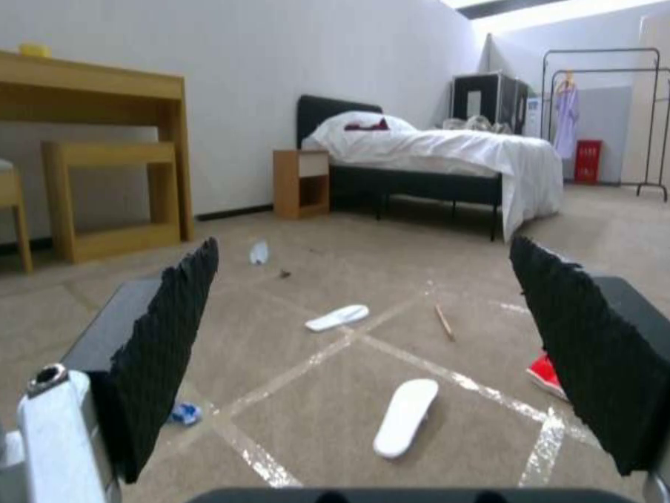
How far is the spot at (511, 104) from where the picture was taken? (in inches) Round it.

226 in.

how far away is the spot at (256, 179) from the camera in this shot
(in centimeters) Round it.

322 cm.

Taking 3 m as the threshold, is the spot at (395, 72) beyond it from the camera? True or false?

True.

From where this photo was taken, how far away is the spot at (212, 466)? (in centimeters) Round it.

73 cm.

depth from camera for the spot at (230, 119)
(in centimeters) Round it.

299 cm.

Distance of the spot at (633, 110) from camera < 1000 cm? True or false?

True.

